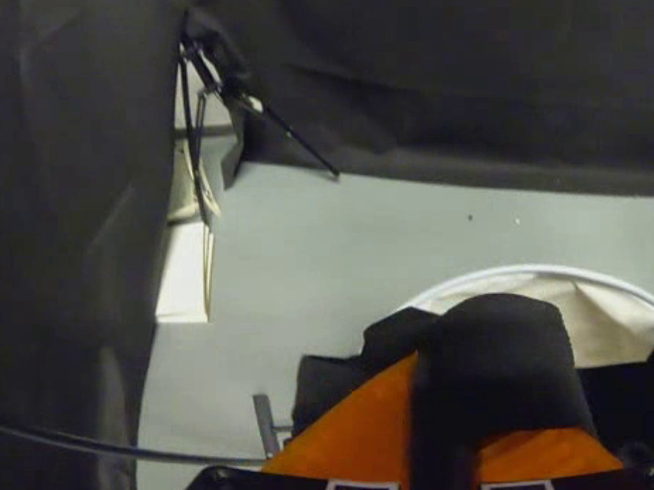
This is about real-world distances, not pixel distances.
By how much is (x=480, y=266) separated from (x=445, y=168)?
30.3 cm

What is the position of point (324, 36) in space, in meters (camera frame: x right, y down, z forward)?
(-0.024, -0.485, 0.848)

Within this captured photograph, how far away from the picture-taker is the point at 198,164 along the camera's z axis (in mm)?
1083

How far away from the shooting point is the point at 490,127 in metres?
0.973

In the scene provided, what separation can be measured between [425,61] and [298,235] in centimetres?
55.0

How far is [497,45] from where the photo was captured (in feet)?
2.489

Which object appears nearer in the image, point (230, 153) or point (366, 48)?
point (366, 48)

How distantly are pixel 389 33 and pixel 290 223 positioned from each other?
0.567m

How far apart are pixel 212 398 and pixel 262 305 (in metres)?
0.265

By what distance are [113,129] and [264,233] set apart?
0.463 metres

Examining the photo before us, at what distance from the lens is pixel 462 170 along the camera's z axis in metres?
1.108

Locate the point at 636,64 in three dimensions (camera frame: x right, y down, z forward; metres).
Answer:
(0.623, -0.406, 0.690)

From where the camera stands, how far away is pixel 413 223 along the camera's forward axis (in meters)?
1.113

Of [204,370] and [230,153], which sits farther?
[230,153]

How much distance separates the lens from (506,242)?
1.067 meters

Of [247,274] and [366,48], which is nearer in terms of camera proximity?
[366,48]

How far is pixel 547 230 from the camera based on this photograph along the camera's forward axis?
1.071 meters

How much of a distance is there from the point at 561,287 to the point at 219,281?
773mm

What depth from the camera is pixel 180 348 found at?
0.944 meters

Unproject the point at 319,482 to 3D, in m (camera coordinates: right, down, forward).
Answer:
(-0.005, 0.057, 0.083)

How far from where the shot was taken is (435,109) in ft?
3.164
